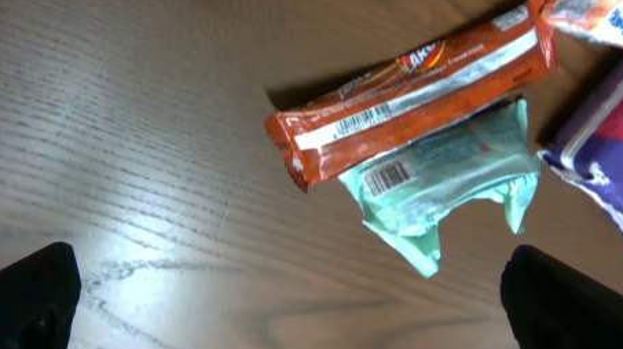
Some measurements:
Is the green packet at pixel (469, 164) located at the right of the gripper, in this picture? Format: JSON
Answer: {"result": true}
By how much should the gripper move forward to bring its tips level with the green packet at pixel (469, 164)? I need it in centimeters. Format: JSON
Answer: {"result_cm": 13.6}
